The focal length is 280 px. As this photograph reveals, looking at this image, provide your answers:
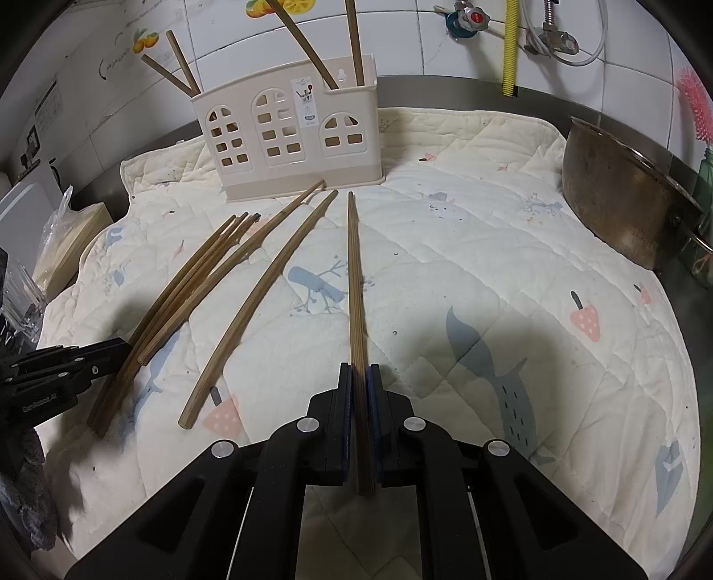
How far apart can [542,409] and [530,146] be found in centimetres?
36.1

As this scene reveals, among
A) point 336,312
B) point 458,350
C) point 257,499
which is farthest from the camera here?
point 336,312

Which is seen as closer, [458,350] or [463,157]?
[458,350]

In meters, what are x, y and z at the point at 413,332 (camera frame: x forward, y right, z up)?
(0.141, 0.030, -0.015)

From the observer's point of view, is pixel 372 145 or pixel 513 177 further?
pixel 513 177

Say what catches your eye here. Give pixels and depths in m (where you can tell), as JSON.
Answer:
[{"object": "red-capped valve", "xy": [468, 19]}, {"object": "cream utensil holder", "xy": [285, 147], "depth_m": 0.238}, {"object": "yellow hose", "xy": [509, 45]}]

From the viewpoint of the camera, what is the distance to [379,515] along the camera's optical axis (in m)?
0.084

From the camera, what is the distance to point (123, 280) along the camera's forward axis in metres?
0.225

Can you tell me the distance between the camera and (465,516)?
0.042 metres

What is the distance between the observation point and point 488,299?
149 millimetres

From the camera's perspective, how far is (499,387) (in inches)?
4.42

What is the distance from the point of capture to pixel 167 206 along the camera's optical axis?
0.334m

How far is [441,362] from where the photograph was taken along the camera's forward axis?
0.416 ft

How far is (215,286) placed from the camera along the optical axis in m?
0.189

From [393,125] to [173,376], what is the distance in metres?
0.361

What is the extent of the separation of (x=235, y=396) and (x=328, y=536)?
0.272ft

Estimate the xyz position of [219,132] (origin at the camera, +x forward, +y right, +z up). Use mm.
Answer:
(226, -145, 183)

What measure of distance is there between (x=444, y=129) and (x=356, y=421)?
35.8 centimetres
